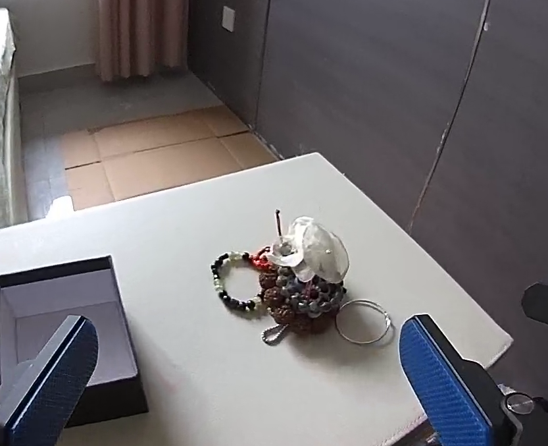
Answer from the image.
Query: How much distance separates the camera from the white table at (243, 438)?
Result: 26.5 cm
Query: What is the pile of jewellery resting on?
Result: A white tabletop
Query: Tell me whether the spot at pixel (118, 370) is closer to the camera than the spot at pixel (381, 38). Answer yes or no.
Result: yes
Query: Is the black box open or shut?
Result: The black box is open.
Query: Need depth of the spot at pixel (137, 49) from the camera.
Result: 155.2 cm
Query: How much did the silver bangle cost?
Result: I can't tell the bangle's price from the photo.
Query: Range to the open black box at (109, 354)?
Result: 29.6 cm
